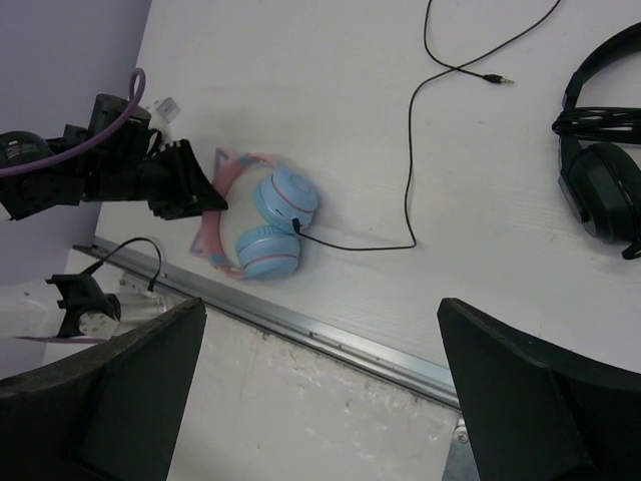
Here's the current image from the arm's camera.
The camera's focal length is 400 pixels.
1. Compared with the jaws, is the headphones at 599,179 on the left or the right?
right
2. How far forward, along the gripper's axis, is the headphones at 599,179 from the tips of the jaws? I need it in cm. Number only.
16.7
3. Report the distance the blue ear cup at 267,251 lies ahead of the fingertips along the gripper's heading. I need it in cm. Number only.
23.3
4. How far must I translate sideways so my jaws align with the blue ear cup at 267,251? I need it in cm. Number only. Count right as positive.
-6.6
